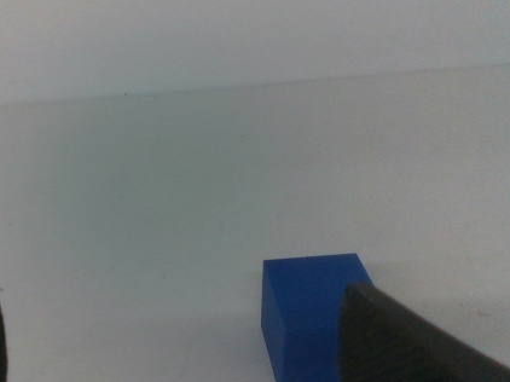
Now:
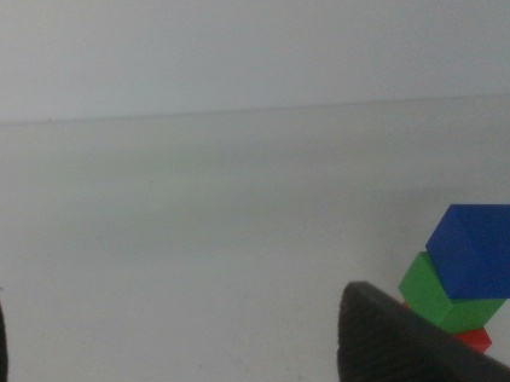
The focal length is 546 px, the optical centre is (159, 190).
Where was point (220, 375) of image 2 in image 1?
hidden
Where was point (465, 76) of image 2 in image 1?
out of view
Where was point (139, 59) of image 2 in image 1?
[218, 16]
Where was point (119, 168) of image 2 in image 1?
[196, 129]
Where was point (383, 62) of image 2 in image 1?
[507, 14]
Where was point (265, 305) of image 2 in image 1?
[401, 244]
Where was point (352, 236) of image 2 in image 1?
[508, 176]
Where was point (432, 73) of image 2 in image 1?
out of view
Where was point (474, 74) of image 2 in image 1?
out of view
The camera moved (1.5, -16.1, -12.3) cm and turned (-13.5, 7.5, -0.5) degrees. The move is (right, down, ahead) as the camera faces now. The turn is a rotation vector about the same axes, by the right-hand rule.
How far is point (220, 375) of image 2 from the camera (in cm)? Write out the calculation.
Same point in image 1: hidden, so can't triangulate
Depth ≈ 46.8 cm
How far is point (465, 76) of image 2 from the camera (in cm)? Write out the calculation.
Same point in image 1: out of view, so can't triangulate
Depth ≈ 72.3 cm
